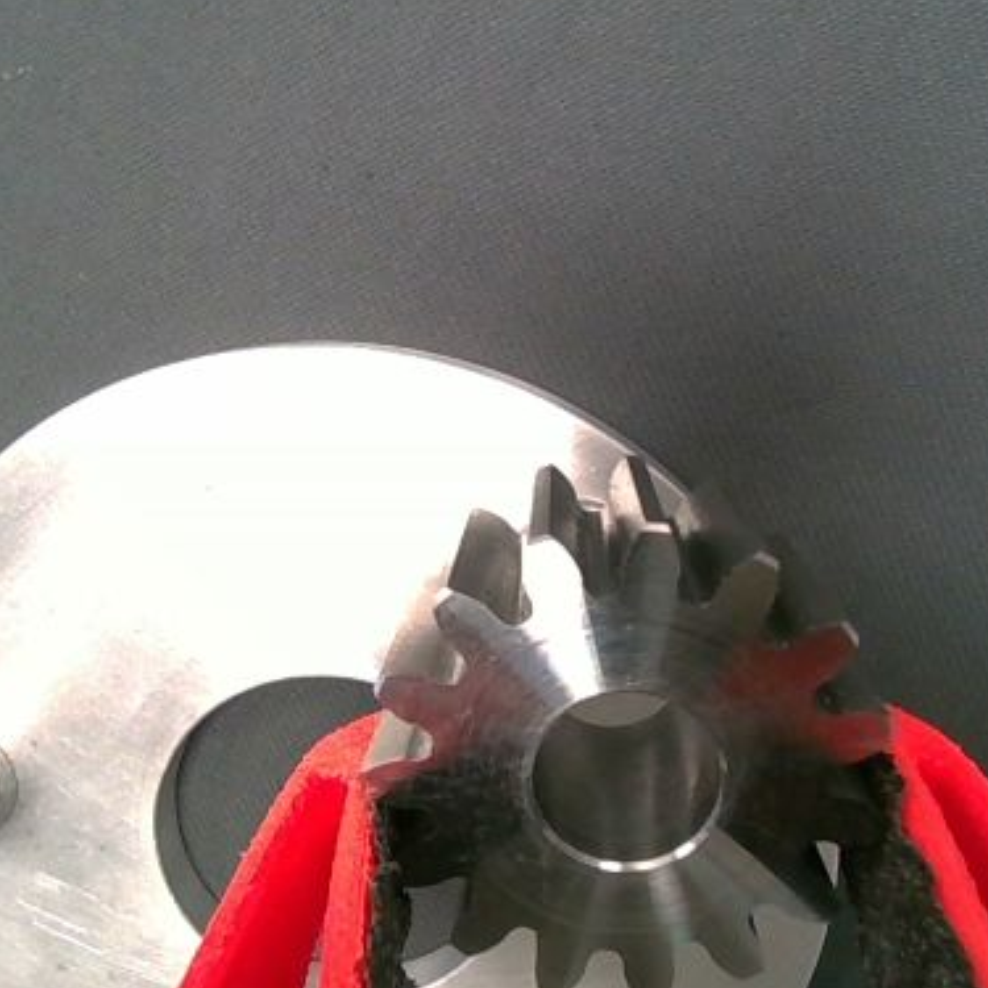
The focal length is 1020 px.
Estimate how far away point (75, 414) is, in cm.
12.6
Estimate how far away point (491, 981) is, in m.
0.14
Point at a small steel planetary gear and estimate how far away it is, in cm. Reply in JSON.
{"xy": [636, 760], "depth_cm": 8.7}
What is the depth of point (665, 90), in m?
0.12
